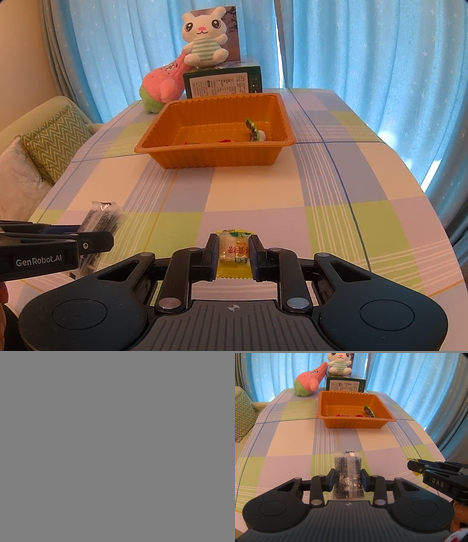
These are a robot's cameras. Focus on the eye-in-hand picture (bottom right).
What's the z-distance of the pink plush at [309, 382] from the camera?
47.3 cm
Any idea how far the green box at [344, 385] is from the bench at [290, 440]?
37.4 cm
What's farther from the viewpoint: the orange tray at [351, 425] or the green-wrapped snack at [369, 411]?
the green-wrapped snack
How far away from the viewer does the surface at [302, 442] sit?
30.8 cm
